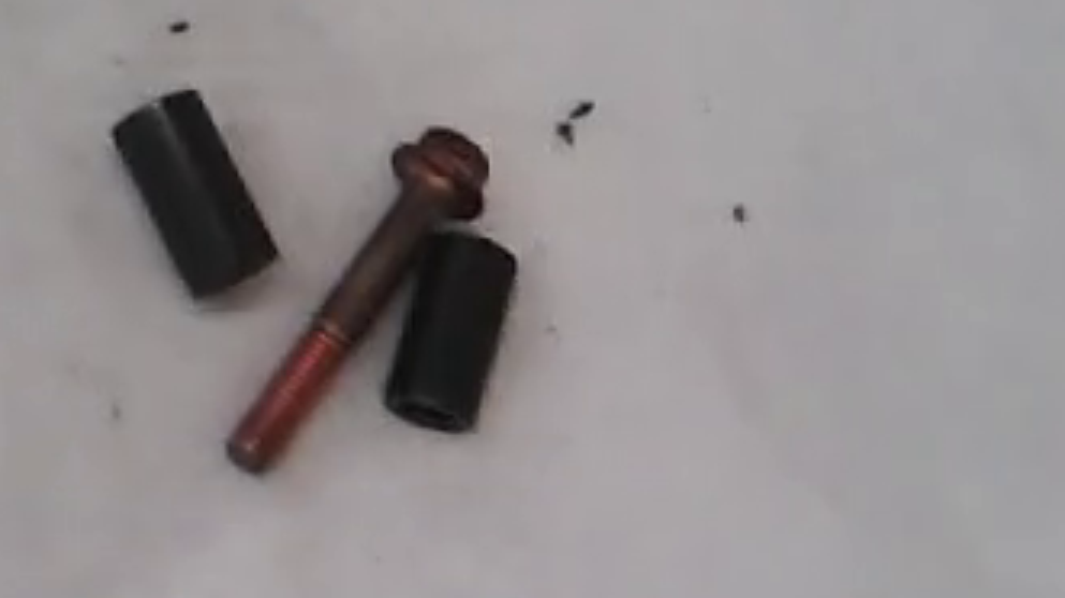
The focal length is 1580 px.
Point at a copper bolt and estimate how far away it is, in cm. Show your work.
Pixel: (442, 172)
Opposite edges: (229, 437), (468, 143)
Size in the image = sqrt((468 - 229)^2 + (437 - 143)^2) = 379 px
Physical size ≈ 7.0 cm
Distance = focal length * physical size / size in the image = 1580 * 7.0 / 379 = 29.2 cm
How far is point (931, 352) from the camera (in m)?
0.338
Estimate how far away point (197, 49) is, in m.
0.298
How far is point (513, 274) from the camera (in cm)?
29.4
